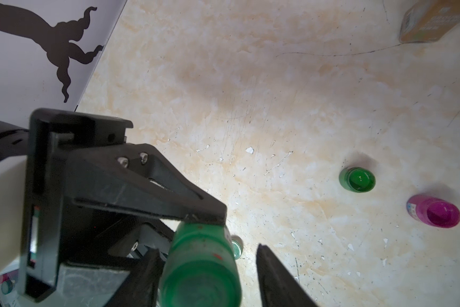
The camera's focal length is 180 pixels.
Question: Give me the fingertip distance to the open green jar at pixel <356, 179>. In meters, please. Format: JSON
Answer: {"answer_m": 0.255}

